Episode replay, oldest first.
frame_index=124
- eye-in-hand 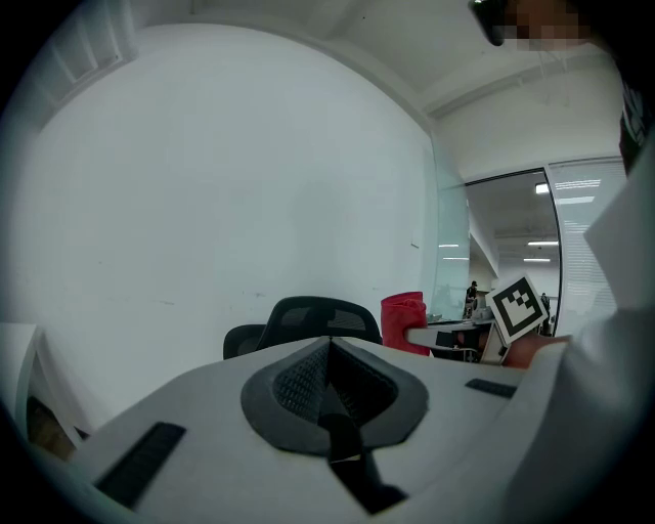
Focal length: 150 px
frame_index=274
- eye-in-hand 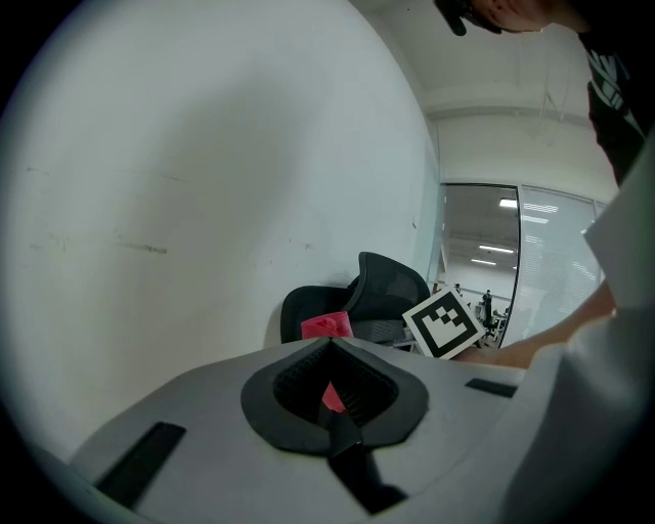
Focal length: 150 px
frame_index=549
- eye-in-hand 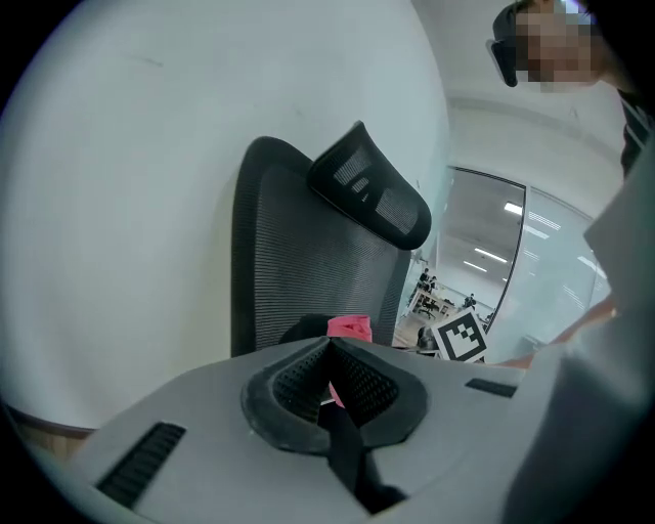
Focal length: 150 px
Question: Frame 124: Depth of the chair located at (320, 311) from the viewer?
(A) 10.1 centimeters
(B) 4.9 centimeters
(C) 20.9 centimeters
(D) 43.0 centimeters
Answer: (D)

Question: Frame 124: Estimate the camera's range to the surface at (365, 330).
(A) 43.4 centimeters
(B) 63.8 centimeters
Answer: (A)

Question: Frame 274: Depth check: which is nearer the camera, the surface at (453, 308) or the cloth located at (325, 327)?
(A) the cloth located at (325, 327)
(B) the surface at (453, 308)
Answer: (B)

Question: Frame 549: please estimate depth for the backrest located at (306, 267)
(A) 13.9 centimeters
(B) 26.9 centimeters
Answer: (B)

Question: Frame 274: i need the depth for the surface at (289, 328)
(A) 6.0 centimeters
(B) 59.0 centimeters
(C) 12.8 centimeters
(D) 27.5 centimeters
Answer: (D)

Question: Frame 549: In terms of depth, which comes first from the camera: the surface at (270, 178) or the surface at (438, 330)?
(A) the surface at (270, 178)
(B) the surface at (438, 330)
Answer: (B)

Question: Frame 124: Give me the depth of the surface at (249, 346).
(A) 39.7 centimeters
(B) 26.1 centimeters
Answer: (A)

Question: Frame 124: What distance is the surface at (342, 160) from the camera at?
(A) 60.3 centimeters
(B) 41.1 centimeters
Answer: (A)

